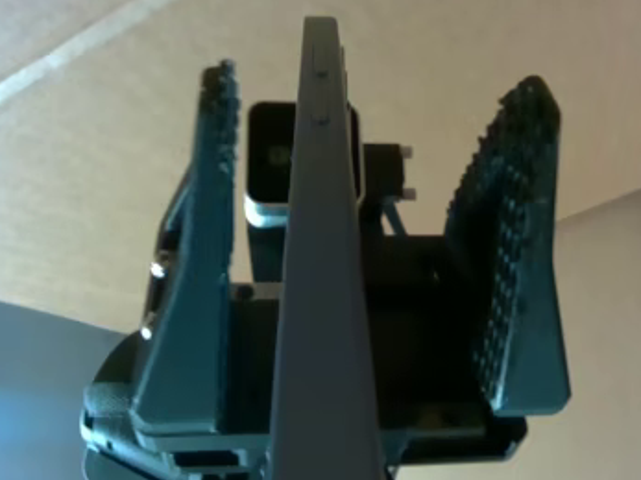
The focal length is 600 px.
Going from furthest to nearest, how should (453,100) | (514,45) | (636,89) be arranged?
(636,89)
(453,100)
(514,45)

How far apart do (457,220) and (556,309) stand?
49mm

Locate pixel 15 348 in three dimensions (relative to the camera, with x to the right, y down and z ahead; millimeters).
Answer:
(-1466, 524, 2905)

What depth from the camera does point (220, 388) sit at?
5.41 inches

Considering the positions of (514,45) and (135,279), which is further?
(135,279)

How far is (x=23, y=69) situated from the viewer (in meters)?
0.404

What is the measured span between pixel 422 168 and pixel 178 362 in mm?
553

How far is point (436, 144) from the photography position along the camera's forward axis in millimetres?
616

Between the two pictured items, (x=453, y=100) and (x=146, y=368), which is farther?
(x=453, y=100)

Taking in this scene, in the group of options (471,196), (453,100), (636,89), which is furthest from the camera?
(636,89)

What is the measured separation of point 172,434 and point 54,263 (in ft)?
1.812

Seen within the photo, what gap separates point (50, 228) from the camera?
0.579m

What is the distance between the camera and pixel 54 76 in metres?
0.418

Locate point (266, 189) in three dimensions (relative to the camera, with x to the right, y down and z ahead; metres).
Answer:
(-0.018, -0.017, 0.206)

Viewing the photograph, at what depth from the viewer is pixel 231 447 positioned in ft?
0.482

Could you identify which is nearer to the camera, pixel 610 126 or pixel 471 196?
pixel 471 196

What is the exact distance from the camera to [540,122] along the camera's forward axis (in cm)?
11.9

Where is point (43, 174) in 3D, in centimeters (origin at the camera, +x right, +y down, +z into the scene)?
(-23.0, -5.4, 50.7)

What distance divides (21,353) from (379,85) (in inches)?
112.98

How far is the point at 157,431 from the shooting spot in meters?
0.140

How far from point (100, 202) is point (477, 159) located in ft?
1.553

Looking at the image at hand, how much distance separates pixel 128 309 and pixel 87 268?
14.0cm

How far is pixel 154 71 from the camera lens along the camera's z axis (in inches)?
17.20
